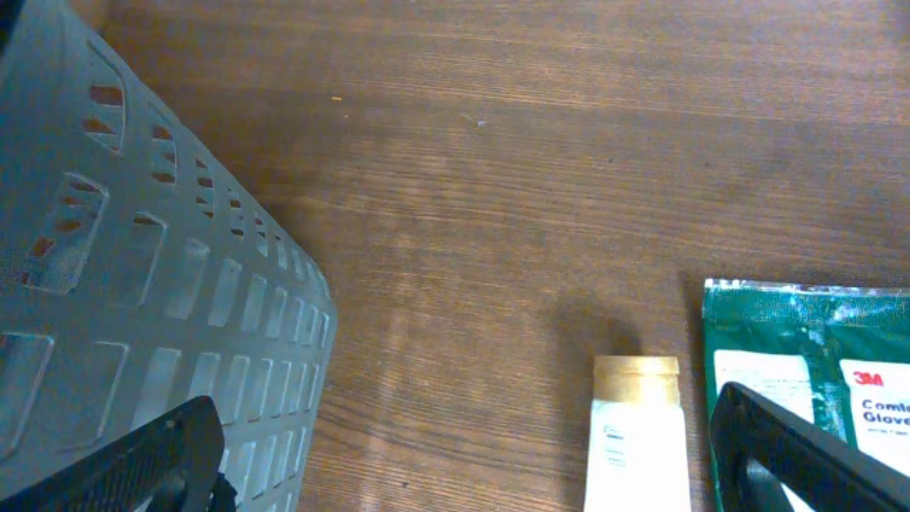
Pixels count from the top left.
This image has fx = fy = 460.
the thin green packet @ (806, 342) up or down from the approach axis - down
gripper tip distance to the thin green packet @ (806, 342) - 28 cm
